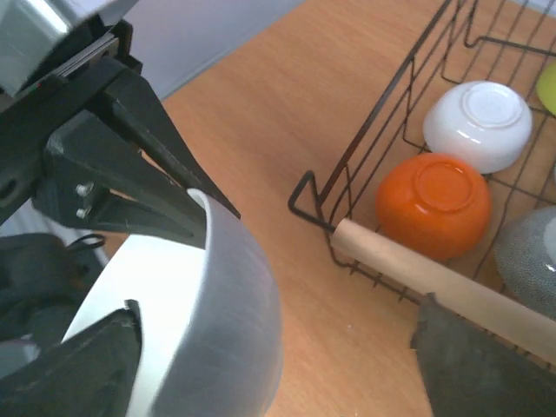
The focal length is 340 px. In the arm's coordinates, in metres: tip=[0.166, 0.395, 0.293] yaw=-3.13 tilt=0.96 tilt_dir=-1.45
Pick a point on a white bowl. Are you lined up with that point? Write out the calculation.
White bowl: pixel (218, 330)
Where the gripper would land, going straight down: (287, 337)
Error right in the picture ~ -0.014 m
Error up in the picture ~ -0.002 m
Picture right, in the arm's axes = (cos(yaw), sin(yaw)) = (cos(-3.13), sin(-3.13)) = (-1.000, -0.012)
Picture up, in the arm's axes = (-sin(yaw), cos(yaw)) = (0.012, -1.000)
Move = error right * picture right + error up * picture up = -0.014 * (-1.000, -0.012) + (-0.002) * (0.012, -1.000) = (0.014, 0.002) m
New position = tip + move = (0.166, 0.395) + (0.014, 0.002) = (0.180, 0.397) m
Length of the move = sqrt(0.014**2 + 0.002**2) = 0.014 m
Lined up (within 0.02 m)? 0.014 < 0.02, so yes
